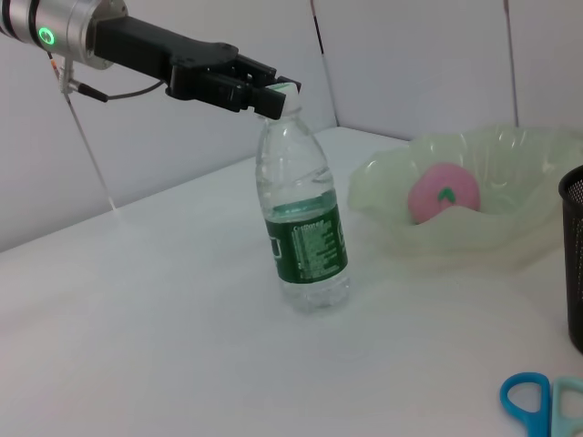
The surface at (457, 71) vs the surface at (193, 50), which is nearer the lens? the surface at (193, 50)
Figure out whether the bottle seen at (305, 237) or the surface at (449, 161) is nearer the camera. the bottle seen at (305, 237)
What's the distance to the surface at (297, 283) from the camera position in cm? roughly 45.1 cm
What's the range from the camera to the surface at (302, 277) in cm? roughly 44.7 cm
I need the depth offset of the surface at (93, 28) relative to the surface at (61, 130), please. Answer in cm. roughly -37.5 cm
